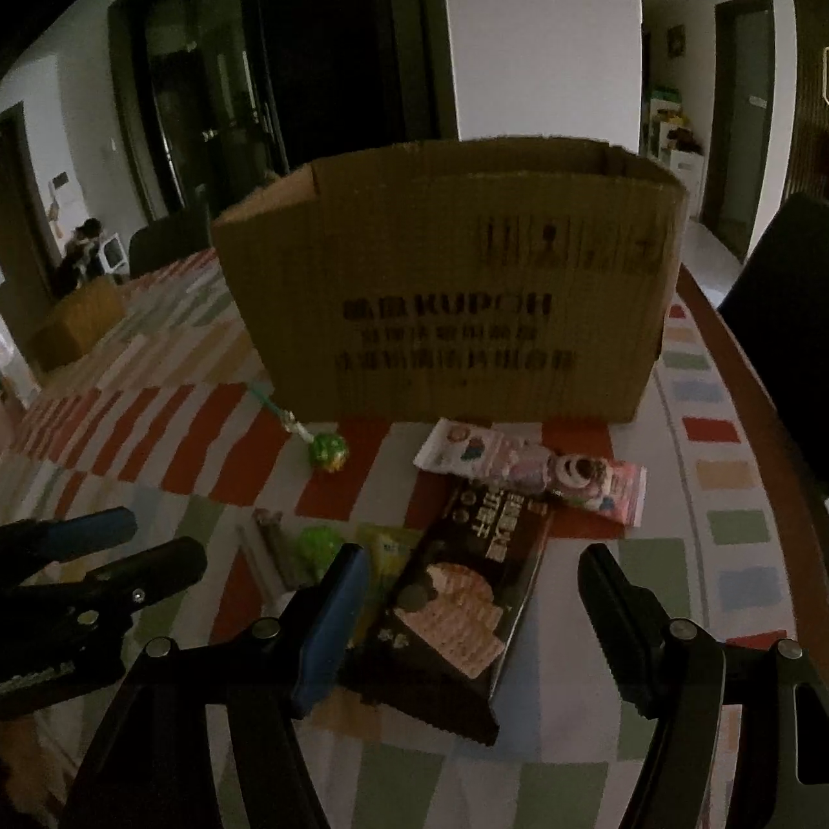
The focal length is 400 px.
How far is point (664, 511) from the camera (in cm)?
19.9
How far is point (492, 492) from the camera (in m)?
0.195
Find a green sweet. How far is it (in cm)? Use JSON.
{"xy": [319, 547], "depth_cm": 17.7}
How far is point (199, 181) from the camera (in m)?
1.218
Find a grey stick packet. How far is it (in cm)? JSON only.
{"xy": [268, 559], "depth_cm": 17.2}
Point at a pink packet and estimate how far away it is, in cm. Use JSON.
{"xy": [532, 472], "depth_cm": 21.1}
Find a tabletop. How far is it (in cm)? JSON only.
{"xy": [719, 566], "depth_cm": 17.4}
